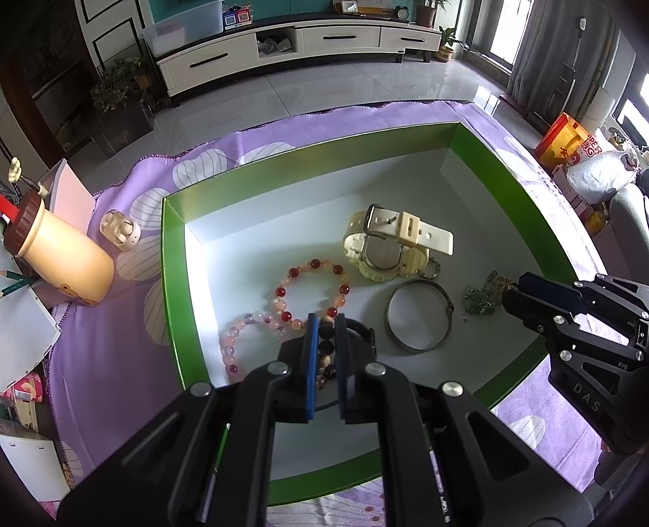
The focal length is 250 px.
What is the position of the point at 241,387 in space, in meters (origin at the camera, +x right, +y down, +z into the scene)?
(-0.026, 0.041, 0.067)

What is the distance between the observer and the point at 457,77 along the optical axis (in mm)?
1416

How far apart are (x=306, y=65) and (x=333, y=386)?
178.9 cm

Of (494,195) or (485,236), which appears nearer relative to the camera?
(494,195)

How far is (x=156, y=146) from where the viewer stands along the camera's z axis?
39.38 inches

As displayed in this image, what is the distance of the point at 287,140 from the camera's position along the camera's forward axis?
0.284 m

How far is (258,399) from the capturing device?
0.062 m

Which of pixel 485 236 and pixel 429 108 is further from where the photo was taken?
pixel 429 108

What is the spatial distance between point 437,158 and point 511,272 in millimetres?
142

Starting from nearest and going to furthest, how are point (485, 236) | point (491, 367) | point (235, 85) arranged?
point (491, 367)
point (485, 236)
point (235, 85)

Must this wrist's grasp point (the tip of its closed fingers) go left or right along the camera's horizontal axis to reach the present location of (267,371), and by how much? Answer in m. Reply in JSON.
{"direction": "left", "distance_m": 0.019}

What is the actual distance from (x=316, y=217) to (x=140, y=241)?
0.199 m

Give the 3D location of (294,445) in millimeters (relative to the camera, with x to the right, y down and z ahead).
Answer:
(-22, 136, 141)

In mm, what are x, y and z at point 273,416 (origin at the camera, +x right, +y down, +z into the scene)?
(-16, 49, 63)

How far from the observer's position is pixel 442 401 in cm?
6.1

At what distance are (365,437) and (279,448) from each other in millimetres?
63

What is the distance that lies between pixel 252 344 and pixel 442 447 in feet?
0.500

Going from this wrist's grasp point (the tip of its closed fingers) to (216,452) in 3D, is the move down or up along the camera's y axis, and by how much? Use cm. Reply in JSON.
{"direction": "down", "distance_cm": 2.7}

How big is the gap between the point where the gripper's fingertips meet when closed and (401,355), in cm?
8.1

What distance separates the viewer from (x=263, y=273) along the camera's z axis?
0.661 feet

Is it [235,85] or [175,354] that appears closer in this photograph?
[175,354]

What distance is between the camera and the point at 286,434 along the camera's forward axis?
0.475 feet

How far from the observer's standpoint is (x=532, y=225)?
0.157 meters

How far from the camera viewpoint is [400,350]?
17.3 cm

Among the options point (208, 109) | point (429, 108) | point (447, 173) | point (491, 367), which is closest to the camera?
point (491, 367)

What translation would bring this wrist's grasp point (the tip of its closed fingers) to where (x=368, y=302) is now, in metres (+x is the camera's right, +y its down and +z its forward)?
(0.034, 0.000, 0.060)

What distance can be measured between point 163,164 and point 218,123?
1.000 m
